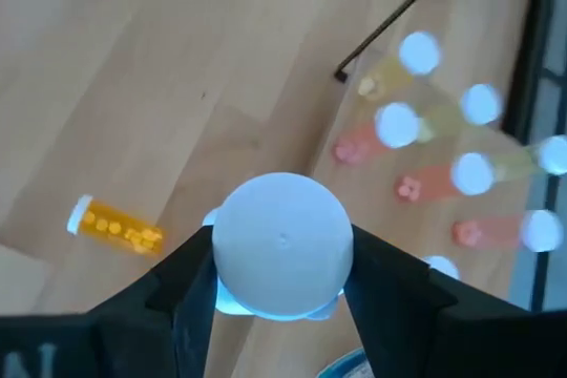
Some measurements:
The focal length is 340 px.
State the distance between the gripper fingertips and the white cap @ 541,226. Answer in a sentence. That's about 0.214 m.
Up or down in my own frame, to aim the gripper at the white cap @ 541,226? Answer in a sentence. It's down.
